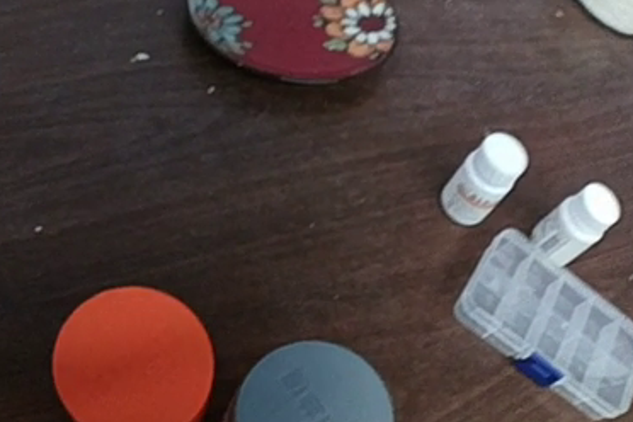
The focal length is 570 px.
The breadth of the small white bottle at [485, 176] is about 3.2 centimetres.
By my estimate, the small white bottle at [485, 176] is 32.1 centimetres from the camera.
The 3D distance between the small white bottle at [485, 176] and the red floral plate at [288, 12] comes to 19.6 centimetres.
